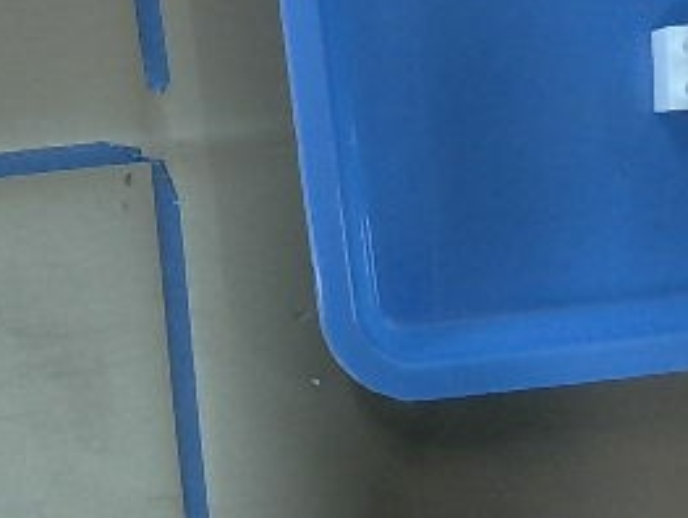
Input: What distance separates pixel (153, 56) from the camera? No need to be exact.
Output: 49cm
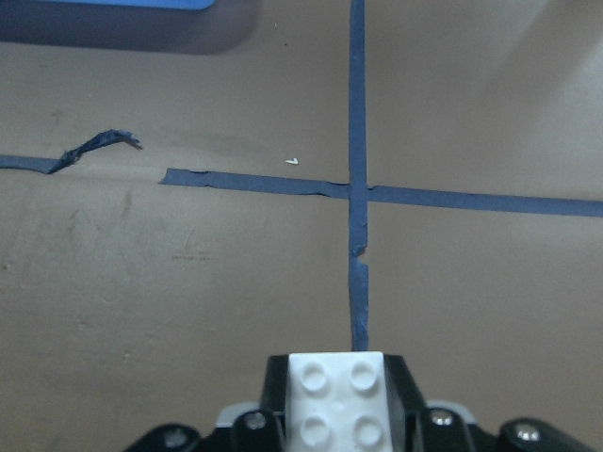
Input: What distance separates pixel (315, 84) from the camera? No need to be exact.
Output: 27cm
